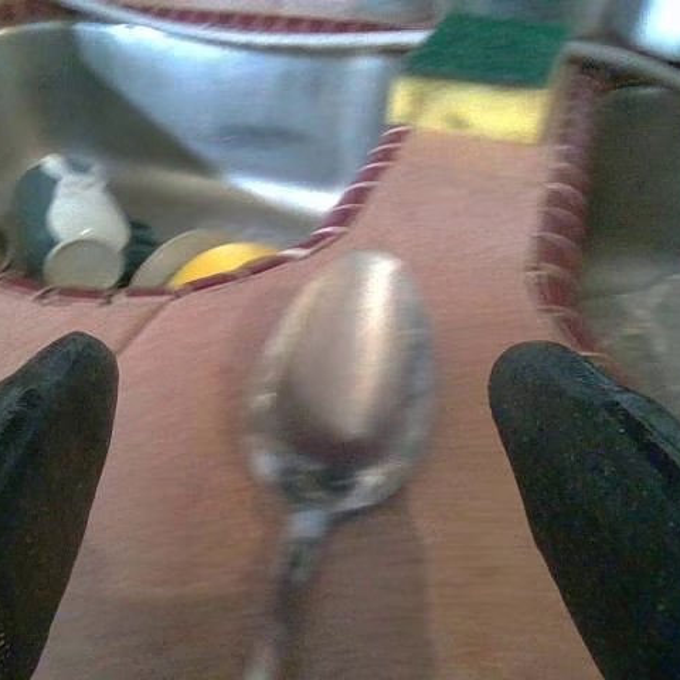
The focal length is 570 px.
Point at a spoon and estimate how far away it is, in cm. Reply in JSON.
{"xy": [342, 378], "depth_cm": 12.2}
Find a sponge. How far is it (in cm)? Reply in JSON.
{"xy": [478, 78], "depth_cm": 24.6}
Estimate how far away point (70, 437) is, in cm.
8.0
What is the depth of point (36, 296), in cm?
17.6
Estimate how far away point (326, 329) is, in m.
0.130
